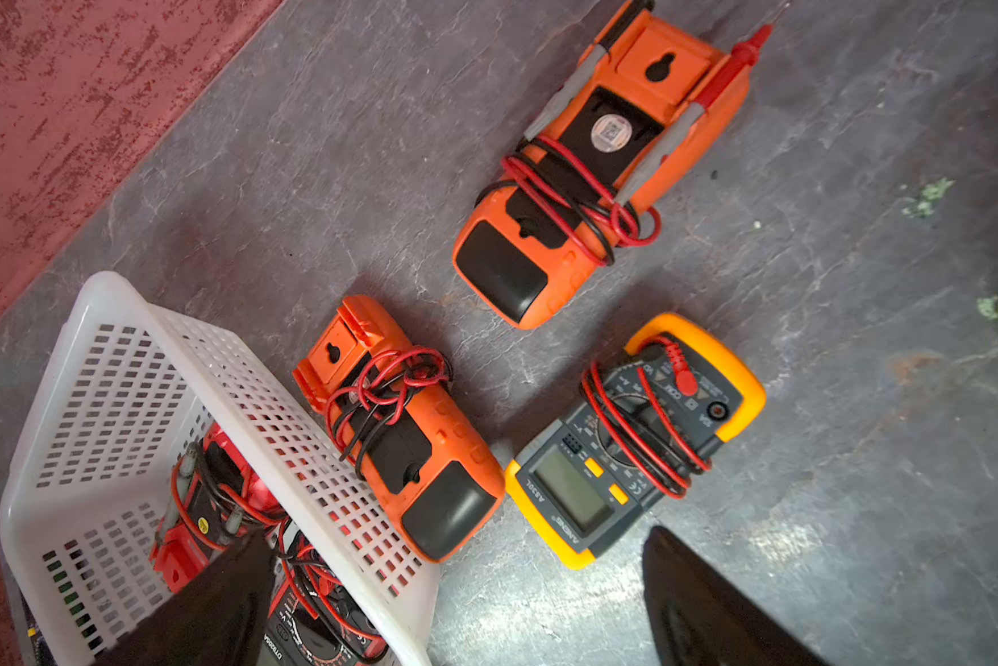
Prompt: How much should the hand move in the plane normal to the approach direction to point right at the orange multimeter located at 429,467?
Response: Left 0.6 inches, down 3.2 inches

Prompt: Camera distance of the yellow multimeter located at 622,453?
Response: Roughly 8.1 inches

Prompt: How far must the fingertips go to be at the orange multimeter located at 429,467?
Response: Roughly 5.4 inches

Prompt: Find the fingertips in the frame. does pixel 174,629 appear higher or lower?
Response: Lower

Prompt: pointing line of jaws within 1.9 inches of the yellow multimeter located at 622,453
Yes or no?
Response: No

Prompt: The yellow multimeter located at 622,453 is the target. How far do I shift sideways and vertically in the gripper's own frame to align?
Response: Right 3.6 inches, down 2.3 inches

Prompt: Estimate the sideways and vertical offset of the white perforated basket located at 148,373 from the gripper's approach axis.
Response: Left 10.8 inches, down 3.7 inches

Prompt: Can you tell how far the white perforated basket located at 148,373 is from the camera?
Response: Roughly 13.5 inches

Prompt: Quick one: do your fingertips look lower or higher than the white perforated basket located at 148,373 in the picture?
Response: Lower

